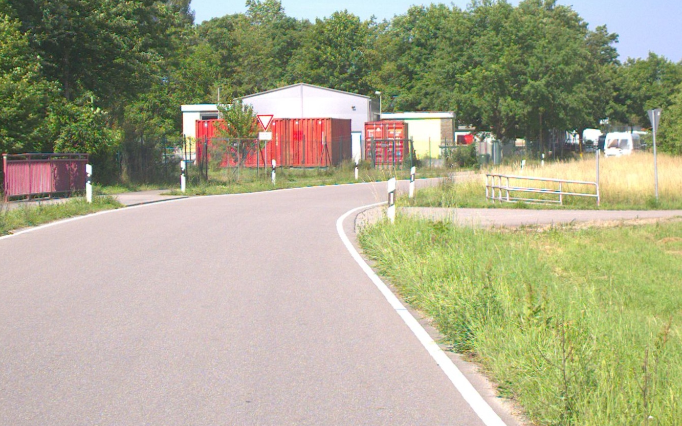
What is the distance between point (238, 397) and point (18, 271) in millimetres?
11031

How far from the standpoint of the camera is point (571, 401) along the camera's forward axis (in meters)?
9.55

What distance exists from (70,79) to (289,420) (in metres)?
47.1

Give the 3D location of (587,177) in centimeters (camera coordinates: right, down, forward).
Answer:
(676, -96, 4830)

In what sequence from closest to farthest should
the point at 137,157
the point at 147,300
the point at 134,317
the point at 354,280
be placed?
1. the point at 134,317
2. the point at 147,300
3. the point at 354,280
4. the point at 137,157

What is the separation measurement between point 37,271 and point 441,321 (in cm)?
716

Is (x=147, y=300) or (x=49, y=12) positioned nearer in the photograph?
(x=147, y=300)

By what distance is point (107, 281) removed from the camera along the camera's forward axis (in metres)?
19.4

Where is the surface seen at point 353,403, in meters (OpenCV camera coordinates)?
(0.07, 1.12, 10.47)

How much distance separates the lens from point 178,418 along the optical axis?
32.0 feet

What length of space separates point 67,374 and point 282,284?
26.5 feet

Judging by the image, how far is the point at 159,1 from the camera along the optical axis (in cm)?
6269

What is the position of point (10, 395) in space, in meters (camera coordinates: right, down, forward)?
(-1.99, 1.09, 10.53)

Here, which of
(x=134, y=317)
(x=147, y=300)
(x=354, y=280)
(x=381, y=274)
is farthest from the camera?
(x=381, y=274)

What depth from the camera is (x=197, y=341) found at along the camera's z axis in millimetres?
13599

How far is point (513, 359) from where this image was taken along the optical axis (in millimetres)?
11591

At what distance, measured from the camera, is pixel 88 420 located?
9.65 metres

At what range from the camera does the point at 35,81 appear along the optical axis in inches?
1865

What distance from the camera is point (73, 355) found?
12.6 metres

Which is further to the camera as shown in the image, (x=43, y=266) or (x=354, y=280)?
(x=43, y=266)

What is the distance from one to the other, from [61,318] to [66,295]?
8.90 ft

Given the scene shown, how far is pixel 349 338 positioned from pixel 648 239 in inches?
727

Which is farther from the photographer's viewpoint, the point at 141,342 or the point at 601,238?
the point at 601,238
